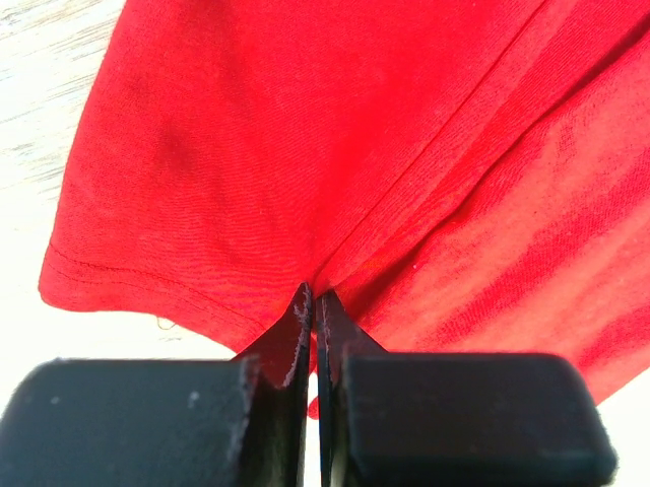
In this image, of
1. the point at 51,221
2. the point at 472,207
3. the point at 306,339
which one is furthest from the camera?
the point at 51,221

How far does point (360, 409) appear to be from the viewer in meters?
0.033

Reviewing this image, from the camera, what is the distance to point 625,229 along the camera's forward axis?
13.0 cm

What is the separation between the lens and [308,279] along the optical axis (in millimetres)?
135

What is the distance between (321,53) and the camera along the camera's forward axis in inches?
4.12

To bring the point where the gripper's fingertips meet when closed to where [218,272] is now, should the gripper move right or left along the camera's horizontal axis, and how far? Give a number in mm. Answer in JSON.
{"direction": "left", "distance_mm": 33}

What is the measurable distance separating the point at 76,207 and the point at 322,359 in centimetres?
9.1

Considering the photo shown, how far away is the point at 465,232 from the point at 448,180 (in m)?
0.018

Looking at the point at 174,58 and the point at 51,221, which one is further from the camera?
the point at 51,221

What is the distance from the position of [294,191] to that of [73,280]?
78 millimetres

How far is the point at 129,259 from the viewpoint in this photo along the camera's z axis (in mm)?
132

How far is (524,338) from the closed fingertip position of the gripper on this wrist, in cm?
8.2

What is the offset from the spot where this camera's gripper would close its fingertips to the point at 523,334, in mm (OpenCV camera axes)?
(79, 16, 2)

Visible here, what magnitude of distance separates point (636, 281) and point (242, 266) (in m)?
0.141

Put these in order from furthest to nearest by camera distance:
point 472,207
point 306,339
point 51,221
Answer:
point 51,221 > point 472,207 > point 306,339

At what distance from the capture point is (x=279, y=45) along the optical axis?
0.340 ft

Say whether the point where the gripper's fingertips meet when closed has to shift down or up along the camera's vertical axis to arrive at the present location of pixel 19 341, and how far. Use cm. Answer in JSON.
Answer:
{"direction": "down", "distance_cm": 2.5}

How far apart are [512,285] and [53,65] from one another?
167 mm

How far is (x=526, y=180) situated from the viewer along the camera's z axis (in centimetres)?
12.1

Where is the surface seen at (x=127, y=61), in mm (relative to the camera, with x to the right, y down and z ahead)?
(-52, -49, 104)

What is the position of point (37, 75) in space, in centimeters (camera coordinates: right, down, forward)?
(-9.1, -5.3, 12.4)

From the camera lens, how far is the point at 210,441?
0.030 metres

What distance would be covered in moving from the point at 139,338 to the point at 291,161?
11.3cm

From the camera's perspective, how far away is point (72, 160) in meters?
0.115

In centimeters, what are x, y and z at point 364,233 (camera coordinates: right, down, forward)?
(1.2, -0.4, 12.4)

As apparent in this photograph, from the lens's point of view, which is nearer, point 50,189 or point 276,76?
point 276,76

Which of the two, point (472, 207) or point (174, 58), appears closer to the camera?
point (174, 58)
